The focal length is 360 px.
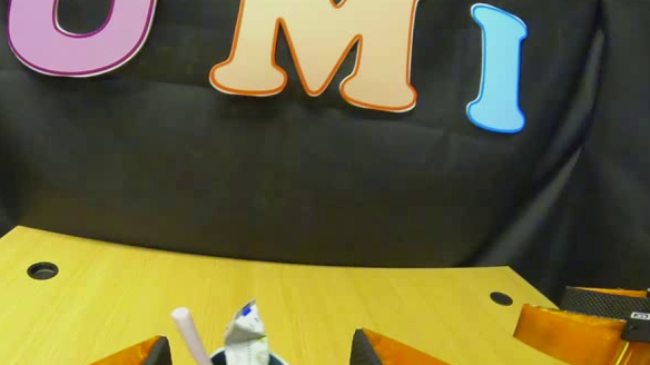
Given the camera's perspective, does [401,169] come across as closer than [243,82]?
No

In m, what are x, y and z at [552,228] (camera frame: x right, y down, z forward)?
(0.613, 0.132, 0.803)

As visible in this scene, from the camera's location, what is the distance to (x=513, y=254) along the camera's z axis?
31.39 inches

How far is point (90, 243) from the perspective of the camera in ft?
1.665

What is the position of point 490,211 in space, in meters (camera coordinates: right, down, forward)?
(0.380, 0.073, 0.751)

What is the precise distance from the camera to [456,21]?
58.0 cm

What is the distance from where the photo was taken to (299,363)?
0.372 m

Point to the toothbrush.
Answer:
(196, 344)

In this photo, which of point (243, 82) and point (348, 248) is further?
point (348, 248)

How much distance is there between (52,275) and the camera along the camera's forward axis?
39.3cm

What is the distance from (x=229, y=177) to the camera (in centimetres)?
54.1

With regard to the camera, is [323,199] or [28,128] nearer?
[28,128]

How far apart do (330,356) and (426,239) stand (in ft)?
1.305

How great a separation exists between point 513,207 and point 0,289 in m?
1.016

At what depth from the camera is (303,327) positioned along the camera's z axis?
444mm

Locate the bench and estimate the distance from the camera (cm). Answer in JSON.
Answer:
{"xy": [87, 314], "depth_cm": 35.0}

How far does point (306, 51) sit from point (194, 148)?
0.238 m

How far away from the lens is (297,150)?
56.2cm

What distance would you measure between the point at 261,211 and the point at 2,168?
451 mm
